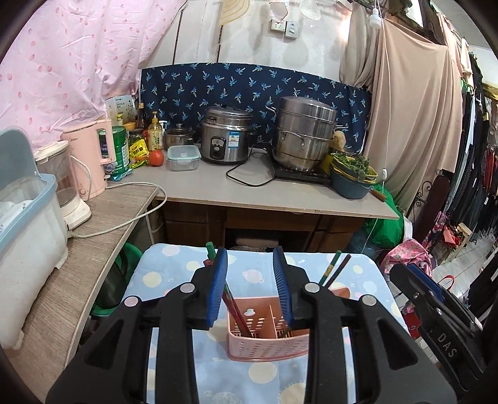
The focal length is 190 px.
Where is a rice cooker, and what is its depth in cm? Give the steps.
Location: (226, 143)
Edge pixels: (201, 133), (249, 139)
Size in pixels = sqrt((249 - 201)^2 + (139 - 133)^2) = 48 px
Actual size: about 22.7 cm
Distance from the camera = focal length * actual size / size in pixels = 190 * 22.7 / 48 = 89.9 cm
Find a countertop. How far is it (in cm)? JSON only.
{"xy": [249, 193], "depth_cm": 70.3}
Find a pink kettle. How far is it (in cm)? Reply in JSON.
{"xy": [93, 158], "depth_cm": 45.4}
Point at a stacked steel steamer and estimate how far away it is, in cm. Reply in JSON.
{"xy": [303, 137], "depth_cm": 73.7}
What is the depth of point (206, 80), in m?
0.90
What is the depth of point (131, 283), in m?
0.35
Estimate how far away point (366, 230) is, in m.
0.92
